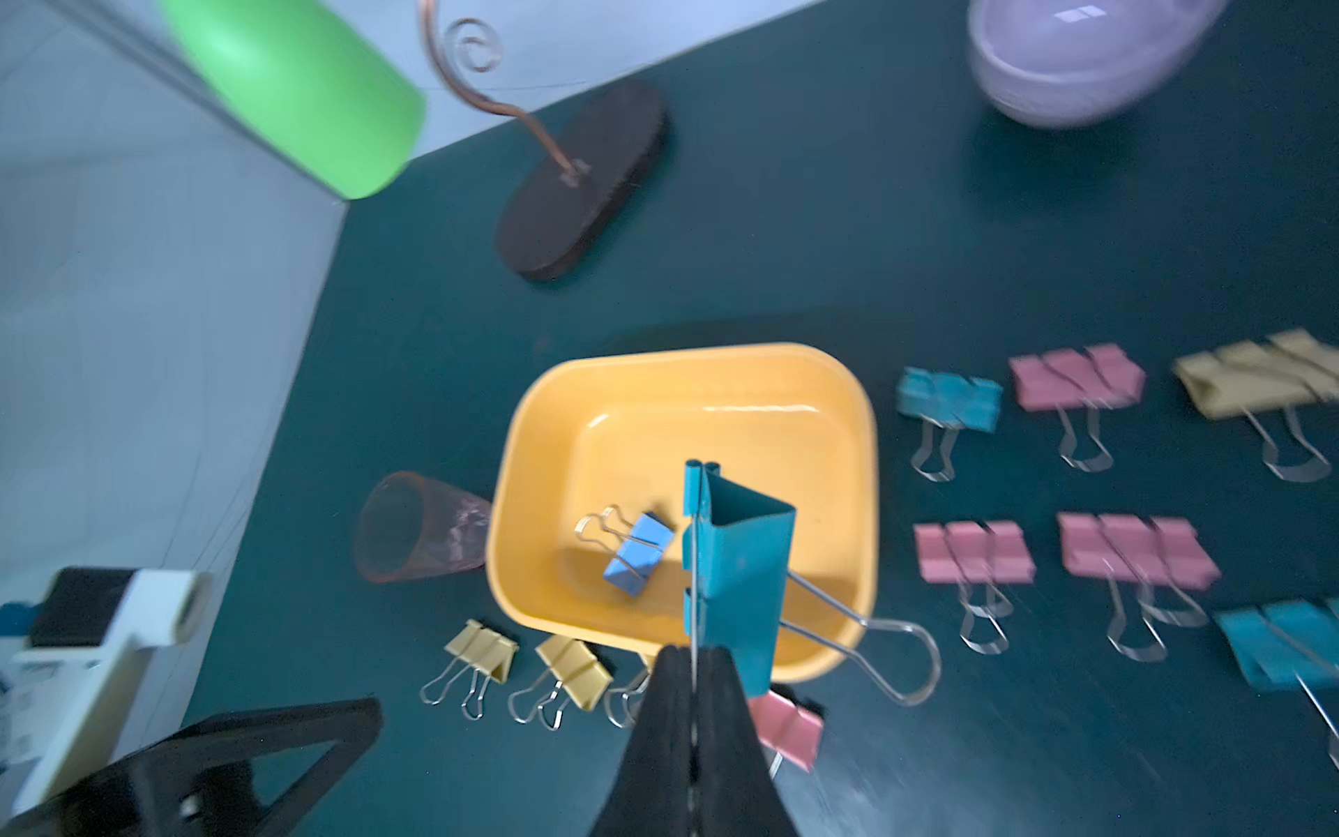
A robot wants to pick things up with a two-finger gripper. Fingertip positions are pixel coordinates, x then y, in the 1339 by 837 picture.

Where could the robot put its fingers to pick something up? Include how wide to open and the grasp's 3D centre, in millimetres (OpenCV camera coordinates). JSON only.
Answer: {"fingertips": [[1122, 493], [1134, 605]], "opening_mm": 51, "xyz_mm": [223, 65, 235]}

